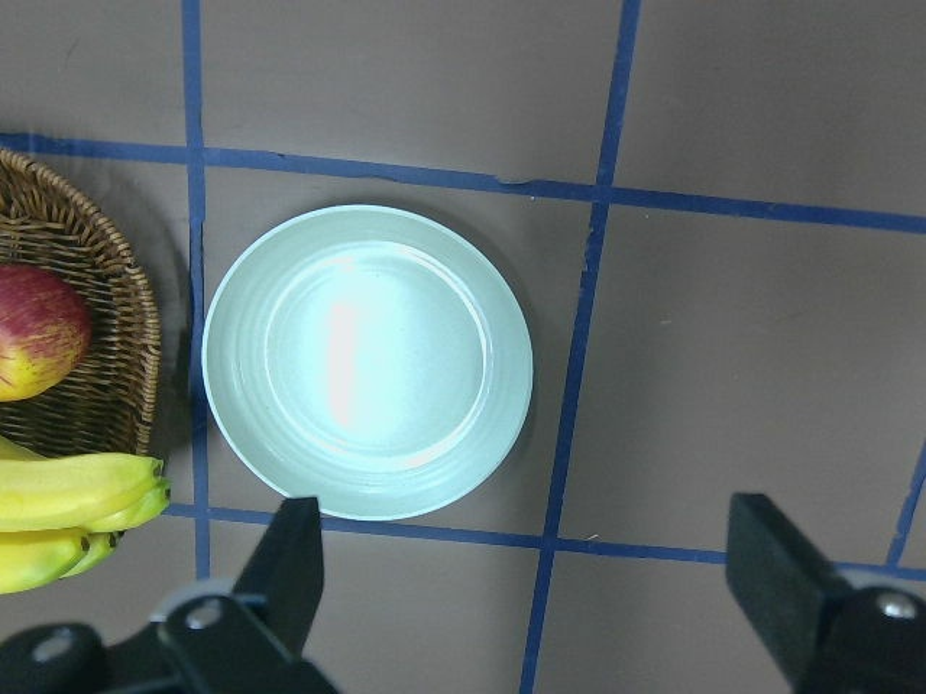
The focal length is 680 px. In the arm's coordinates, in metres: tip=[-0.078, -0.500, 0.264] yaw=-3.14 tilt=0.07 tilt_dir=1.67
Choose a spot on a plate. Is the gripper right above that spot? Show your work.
Plate: pixel (368, 362)
Where the gripper would land: (500, 297)
Error right in the image ≈ -0.083 m
Error up in the image ≈ -0.043 m
Image right, in the arm's axes = (cos(yaw), sin(yaw)) = (cos(-3.14), sin(-3.14)) = (-1.000, -0.002)
Image up, in the arm's axes = (-sin(yaw), cos(yaw)) = (0.002, -1.000)
Move = error right × image right + error up × image up = -0.083 × (-1.000, -0.002) + (-0.043) × (0.002, -1.000) = (0.083, 0.043) m
New position = tip + move = (-0.078, -0.500) + (0.083, 0.043) = (0.005, -0.457) m
Distance to move = √(0.083² + 0.043²) = 0.093 m
Lined up (within 0.02 m)? 0.093 ≥ 0.02, so no
